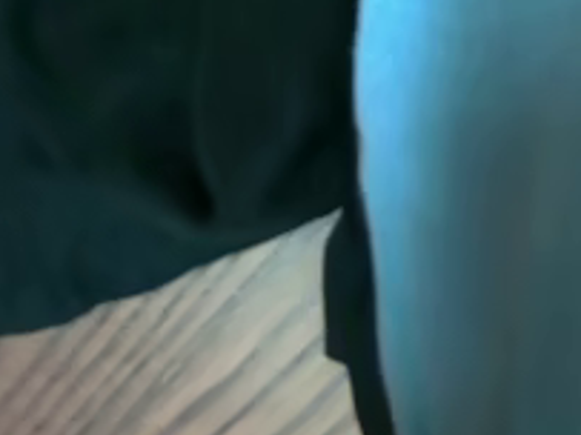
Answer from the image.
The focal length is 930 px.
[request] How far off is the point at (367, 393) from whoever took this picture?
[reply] 23.7 cm
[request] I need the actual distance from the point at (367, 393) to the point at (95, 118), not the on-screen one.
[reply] 9.2 cm
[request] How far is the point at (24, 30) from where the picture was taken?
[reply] 23.6 cm
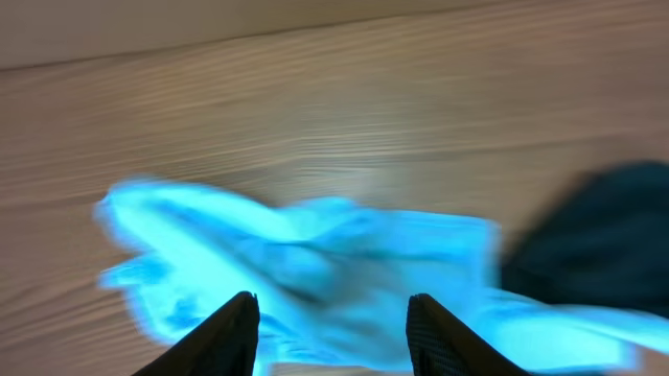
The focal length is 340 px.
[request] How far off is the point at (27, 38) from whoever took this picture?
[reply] 35.9 cm
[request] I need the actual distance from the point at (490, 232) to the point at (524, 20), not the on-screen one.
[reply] 24.2 cm
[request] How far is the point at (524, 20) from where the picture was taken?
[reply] 37.7 cm
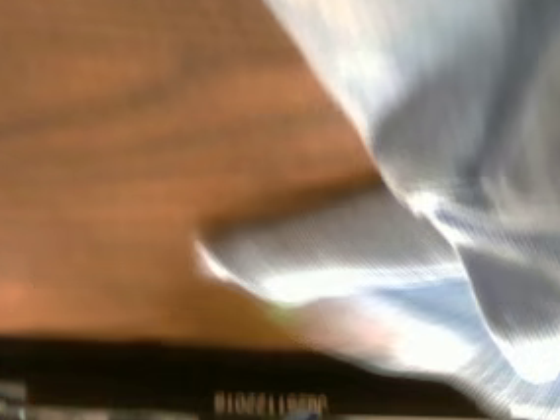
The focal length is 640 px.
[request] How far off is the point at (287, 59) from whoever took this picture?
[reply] 8.5 cm
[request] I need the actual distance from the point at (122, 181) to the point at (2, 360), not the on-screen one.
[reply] 20.2 cm
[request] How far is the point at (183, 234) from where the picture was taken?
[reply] 15.3 cm
